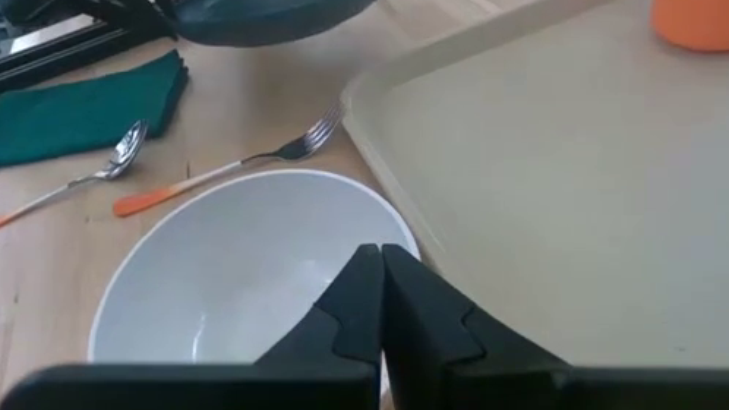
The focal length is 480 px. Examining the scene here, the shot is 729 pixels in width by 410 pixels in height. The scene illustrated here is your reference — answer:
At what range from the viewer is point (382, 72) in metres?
0.411

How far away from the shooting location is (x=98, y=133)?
0.443m

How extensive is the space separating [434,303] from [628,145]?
0.988 feet

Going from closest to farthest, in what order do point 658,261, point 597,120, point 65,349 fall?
point 658,261, point 65,349, point 597,120

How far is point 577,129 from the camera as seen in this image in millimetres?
341

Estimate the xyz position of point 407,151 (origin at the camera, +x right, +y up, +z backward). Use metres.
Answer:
(0.032, 0.040, -0.357)

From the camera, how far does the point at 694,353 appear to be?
23.1cm

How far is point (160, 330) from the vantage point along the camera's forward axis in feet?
0.765

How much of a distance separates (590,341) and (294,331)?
0.725 feet

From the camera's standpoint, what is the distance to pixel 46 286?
13.09 inches

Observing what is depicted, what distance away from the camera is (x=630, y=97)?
0.353 metres

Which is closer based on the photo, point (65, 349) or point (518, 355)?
point (518, 355)

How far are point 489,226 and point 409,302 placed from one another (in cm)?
23.2

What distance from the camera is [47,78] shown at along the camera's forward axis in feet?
1.849

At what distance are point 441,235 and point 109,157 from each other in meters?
0.319

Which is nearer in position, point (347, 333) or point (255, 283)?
point (347, 333)

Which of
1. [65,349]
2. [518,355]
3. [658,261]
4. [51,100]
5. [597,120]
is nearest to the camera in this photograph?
[518,355]

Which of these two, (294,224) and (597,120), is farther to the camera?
(597,120)

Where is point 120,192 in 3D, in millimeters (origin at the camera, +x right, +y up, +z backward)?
(-207, 11, -388)

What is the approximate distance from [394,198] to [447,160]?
0.061 m

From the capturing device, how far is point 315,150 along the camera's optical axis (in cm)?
37.7

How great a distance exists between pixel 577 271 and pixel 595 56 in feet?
0.701

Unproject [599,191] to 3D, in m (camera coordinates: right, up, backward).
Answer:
(0.146, 0.009, -0.303)
